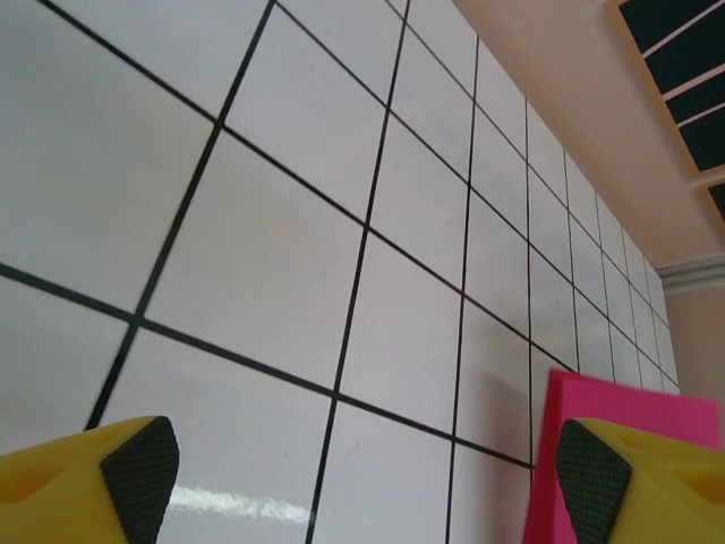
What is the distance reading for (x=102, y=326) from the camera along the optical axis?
15.6 cm

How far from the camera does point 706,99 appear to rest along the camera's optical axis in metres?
0.513

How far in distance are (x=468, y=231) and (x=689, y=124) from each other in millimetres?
404

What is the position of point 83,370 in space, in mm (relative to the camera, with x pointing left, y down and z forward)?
(93, 32, 148)

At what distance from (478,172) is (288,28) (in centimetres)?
20.1

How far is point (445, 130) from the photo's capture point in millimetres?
363

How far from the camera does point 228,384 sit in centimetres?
18.3

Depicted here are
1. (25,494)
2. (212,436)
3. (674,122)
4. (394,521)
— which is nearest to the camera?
(25,494)

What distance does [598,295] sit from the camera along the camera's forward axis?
1.758 ft

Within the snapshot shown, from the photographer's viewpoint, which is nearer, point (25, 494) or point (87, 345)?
point (25, 494)

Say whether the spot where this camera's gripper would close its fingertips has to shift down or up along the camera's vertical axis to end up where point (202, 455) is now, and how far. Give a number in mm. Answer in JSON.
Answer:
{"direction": "down", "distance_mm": 34}

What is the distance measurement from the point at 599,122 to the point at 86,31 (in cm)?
56.9

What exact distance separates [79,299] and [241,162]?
96mm

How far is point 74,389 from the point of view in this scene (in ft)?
0.477

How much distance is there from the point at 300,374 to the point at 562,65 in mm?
476

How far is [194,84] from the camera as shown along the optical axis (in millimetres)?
205

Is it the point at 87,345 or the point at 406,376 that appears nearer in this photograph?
the point at 87,345

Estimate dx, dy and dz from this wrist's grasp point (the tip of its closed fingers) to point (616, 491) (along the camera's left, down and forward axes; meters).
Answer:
(-0.040, 0.001, -0.021)

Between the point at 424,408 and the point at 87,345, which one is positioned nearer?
the point at 87,345

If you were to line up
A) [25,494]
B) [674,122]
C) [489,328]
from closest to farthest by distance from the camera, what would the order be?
1. [25,494]
2. [489,328]
3. [674,122]

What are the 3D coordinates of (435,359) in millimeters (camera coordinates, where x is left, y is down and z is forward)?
(-48, 54, 283)

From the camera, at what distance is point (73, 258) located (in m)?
0.154

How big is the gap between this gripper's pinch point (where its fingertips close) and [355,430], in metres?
0.137

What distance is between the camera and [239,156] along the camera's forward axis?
0.701 ft

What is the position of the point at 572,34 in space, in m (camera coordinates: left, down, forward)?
(-0.222, -0.251, 0.465)

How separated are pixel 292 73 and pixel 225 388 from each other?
0.177 m

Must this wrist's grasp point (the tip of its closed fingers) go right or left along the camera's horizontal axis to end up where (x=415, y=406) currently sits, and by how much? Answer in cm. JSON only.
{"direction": "right", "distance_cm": 3.0}
